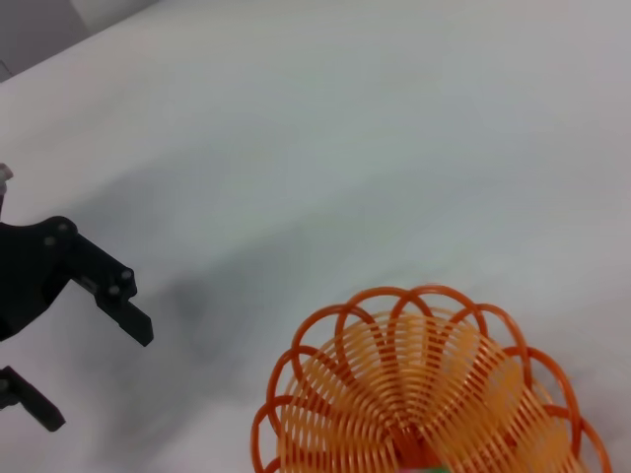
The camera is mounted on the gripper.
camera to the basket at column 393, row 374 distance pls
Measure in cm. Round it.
28
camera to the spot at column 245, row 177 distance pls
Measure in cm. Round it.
43
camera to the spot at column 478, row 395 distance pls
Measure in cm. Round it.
26
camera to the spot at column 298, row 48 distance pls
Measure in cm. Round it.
52
